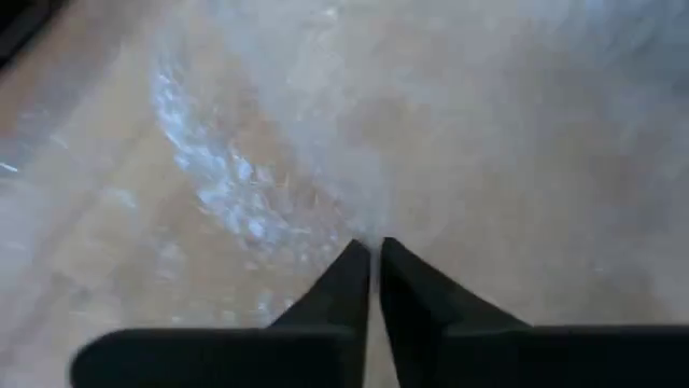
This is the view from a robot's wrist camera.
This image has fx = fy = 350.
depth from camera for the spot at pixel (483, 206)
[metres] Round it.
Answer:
Looks like 0.14 m.
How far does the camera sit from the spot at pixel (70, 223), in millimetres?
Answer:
About 154 mm from the camera.
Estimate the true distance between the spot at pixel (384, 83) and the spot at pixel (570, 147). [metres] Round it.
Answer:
Estimated: 0.08 m.
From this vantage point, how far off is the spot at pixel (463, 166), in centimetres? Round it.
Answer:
Roughly 14 cm from the viewpoint.
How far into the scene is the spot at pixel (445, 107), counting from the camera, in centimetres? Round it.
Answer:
Estimated at 15 cm.
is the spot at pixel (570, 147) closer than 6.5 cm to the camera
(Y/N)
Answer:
N
